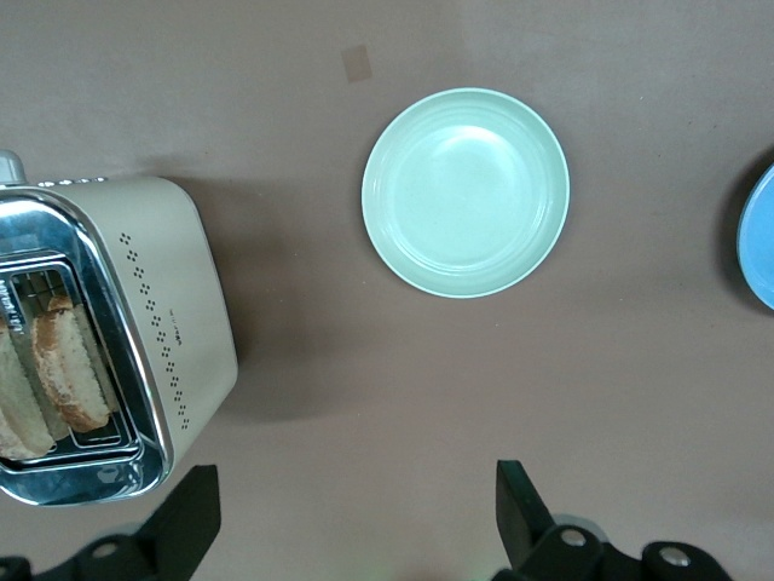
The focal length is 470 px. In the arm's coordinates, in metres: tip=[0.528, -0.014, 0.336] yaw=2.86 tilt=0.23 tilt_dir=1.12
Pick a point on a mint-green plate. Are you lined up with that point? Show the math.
Mint-green plate: pixel (466, 180)
Going straight down, the gripper lands at: (392, 257)
Gap right in the picture ≈ 0.073 m
Gap up in the picture ≈ 0.074 m
Picture right, in the arm's axes = (cos(yaw), sin(yaw)) = (cos(2.86), sin(2.86)) = (-0.961, 0.278)
Picture up, in the arm's axes = (-sin(yaw), cos(yaw)) = (-0.278, -0.961)
Move = gap right × picture right + gap up × picture up = 0.073 × (-0.961, 0.278) + 0.074 × (-0.278, -0.961) = (-0.091, -0.051) m
Goal = tip + move = (0.528, -0.014) + (-0.091, -0.051) = (0.437, -0.065) m
Length of the move = √((-0.091)² + (-0.051)²) = 0.104 m
Lined up (within 0.02 m)? 0.104 ≥ 0.02, so no
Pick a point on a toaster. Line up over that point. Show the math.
Toaster: pixel (119, 247)
Going straight down, the gripper lands at: (392, 257)
Gap right in the picture ≈ -0.193 m
Gap up in the picture ≈ 0.043 m
Picture right, in the arm's axes = (cos(yaw), sin(yaw)) = (cos(2.86), sin(2.86)) = (-0.961, 0.278)
Picture up, in the arm's axes = (-sin(yaw), cos(yaw)) = (-0.278, -0.961)
Move = gap right × picture right + gap up × picture up = -0.193 × (-0.961, 0.278) + 0.043 × (-0.278, -0.961) = (0.174, -0.095) m
Goal = tip + move = (0.528, -0.014) + (0.174, -0.095) = (0.702, -0.109) m
Length of the move = √(0.174² + (-0.095)²) = 0.198 m
Already lined up (within 0.02 m)? 0.198 ≥ 0.02, so no
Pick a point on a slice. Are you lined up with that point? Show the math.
Slice: pixel (26, 436)
Going straight down, the gripper lands at: (392, 257)
Gap right in the picture ≈ -0.255 m
Gap up in the picture ≈ -0.081 m
Picture right, in the arm's axes = (cos(yaw), sin(yaw)) = (cos(2.86), sin(2.86)) = (-0.961, 0.278)
Picture up, in the arm's axes = (-sin(yaw), cos(yaw)) = (-0.278, -0.961)
Move = gap right × picture right + gap up × picture up = -0.255 × (-0.961, 0.278) + (-0.081) × (-0.278, -0.961) = (0.268, 0.007) m
Goal = tip + move = (0.528, -0.014) + (0.268, 0.007) = (0.796, -0.007) m
Length of the move = √(0.268² + 0.007²) = 0.268 m
Lined up (within 0.02 m)? 0.268 ≥ 0.02, so no
